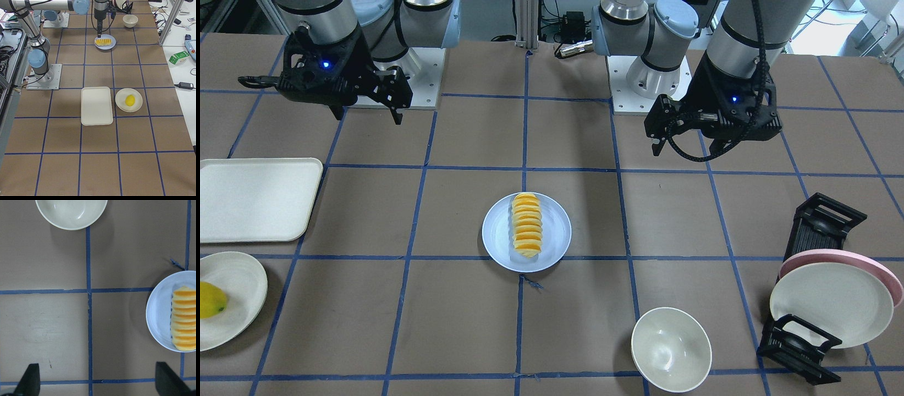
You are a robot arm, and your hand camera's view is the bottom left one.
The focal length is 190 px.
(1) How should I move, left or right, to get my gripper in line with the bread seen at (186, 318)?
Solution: Right
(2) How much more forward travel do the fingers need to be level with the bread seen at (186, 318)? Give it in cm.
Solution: About 28cm
